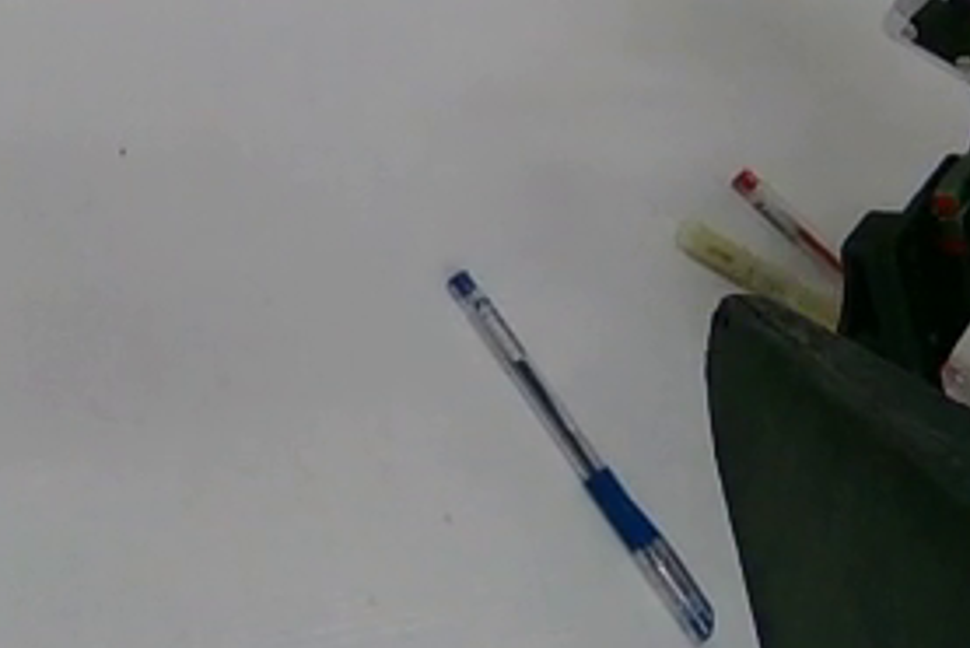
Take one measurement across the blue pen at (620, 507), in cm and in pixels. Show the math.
True span ≈ 14.9 cm
Edge pixels: (457, 273), (710, 635)
Span in the image = √((710 - 457)² + (635 - 273)²) = 442 px
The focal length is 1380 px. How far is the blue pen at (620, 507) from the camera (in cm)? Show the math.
Distance from the camera = focal length · true span / span in the image = 1380 · 14.9 / 442 = 46.5 cm
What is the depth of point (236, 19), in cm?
50.6
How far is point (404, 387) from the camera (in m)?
0.465
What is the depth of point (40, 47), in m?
0.471
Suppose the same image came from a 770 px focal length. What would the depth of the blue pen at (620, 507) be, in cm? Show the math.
Distance from the camera = focal length · true span / span in the image = 770 · 14.9 / 442 = 26.0 cm
